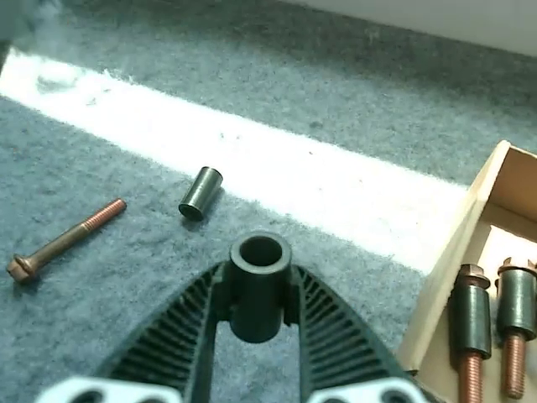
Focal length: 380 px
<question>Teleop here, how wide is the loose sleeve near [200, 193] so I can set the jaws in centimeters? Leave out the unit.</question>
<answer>1.6</answer>
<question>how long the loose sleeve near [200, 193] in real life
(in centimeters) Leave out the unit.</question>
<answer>3.7</answer>
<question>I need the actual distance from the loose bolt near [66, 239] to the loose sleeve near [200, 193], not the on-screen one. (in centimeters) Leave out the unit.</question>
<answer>8.4</answer>
